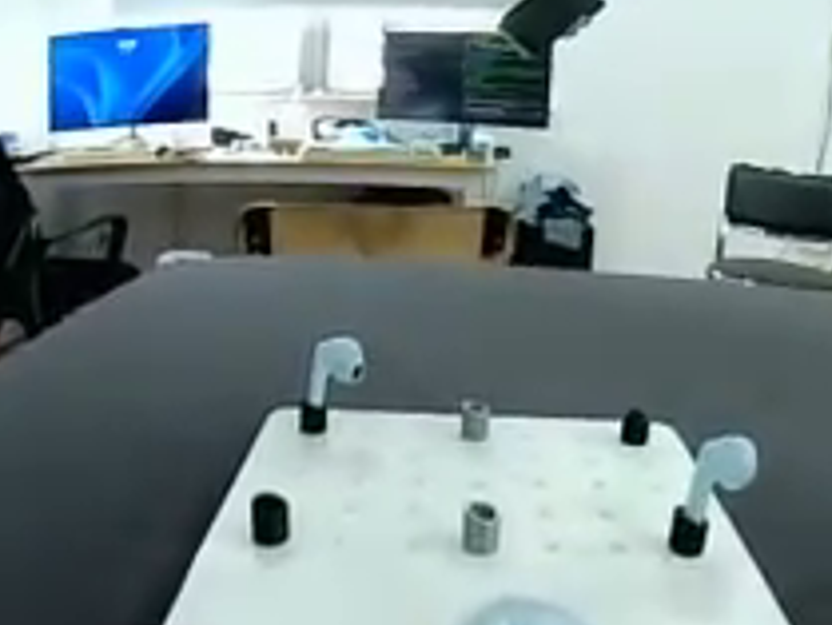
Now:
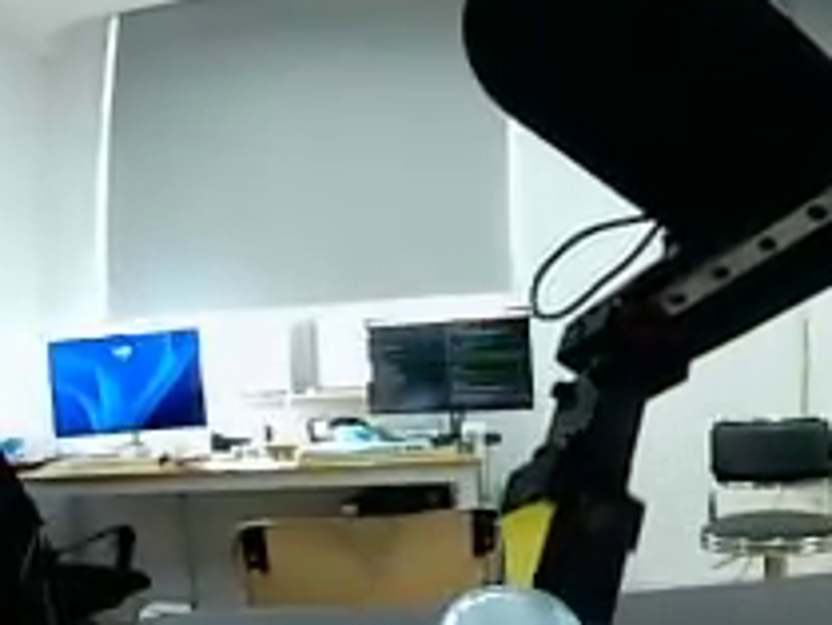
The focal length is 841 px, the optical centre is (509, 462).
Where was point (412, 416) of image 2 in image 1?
[421, 122]
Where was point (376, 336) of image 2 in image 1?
[392, 41]
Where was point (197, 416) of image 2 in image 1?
[199, 109]
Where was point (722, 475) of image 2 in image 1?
[734, 217]
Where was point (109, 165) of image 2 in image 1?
out of view
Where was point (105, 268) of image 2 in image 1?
out of view
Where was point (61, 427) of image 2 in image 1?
[57, 122]
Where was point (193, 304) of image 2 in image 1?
[204, 1]
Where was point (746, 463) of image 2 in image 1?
[760, 209]
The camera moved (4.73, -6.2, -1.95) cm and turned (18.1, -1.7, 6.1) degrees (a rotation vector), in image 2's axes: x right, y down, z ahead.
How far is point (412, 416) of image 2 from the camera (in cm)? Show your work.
Same point in image 1: (421, 122)
Lens distortion: too large to triangulate
Depth ≈ 255.2 cm
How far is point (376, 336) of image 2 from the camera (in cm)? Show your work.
Same point in image 1: (392, 41)
Lens distortion: too large to triangulate
Depth ≈ 256.9 cm
